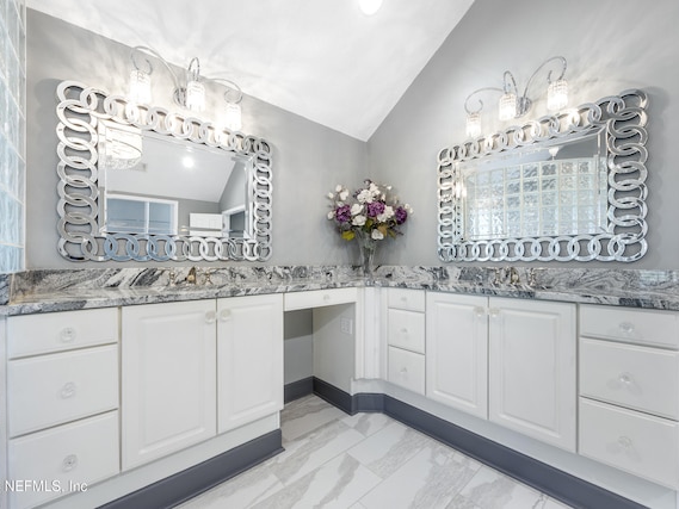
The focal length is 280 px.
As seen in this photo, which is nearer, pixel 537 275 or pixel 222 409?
pixel 222 409

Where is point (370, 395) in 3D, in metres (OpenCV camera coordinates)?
(0.23, 1.04, 2.09)

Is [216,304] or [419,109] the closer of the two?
[216,304]

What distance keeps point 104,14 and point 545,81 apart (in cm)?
245

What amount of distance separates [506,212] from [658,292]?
809mm

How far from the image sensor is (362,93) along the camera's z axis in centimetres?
232

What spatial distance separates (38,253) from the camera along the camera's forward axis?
1.32m

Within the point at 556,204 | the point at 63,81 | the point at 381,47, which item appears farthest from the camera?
the point at 381,47

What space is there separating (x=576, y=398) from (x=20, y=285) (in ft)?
8.00

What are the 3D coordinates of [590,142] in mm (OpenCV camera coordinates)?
(1384, -618, 1574)

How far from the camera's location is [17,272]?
1.14 metres

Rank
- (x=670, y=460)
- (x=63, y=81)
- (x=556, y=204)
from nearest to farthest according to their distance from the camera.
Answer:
(x=670, y=460) → (x=63, y=81) → (x=556, y=204)

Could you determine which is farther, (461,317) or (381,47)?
(381,47)

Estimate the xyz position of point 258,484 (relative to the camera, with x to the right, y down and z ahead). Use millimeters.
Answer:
(-399, 1132, 1390)

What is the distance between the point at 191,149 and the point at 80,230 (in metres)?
0.73

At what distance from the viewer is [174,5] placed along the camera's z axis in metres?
1.49

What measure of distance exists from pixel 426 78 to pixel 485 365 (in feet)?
7.08

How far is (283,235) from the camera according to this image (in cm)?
218

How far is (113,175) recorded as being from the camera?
4.90 feet

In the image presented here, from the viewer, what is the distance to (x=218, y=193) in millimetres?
1867

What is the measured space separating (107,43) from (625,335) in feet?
9.15

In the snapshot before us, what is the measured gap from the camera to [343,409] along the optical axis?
6.92 feet

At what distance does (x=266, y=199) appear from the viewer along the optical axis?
2.08 meters
